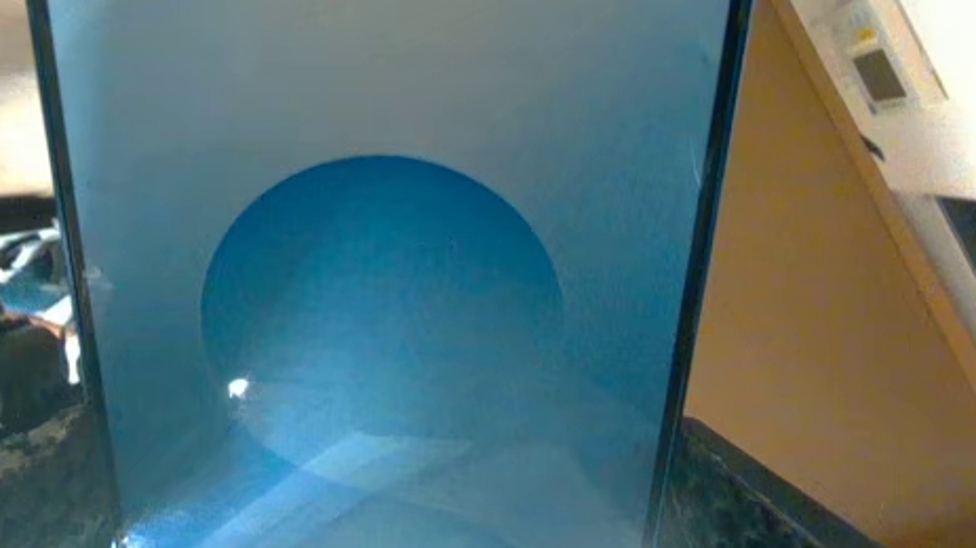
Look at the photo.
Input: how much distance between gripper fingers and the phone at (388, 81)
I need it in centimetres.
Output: 5.2 centimetres
